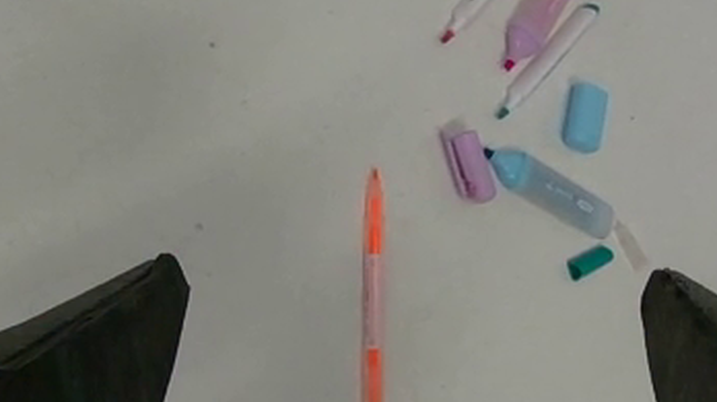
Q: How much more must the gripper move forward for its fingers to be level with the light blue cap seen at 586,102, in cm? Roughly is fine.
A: 28 cm
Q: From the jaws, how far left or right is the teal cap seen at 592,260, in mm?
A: 95 mm to the right
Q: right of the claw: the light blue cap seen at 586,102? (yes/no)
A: Yes
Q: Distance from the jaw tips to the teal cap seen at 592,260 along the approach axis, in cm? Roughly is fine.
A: 20 cm
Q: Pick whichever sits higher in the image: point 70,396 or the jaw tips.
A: The jaw tips
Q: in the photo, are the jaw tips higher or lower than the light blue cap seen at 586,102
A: Lower
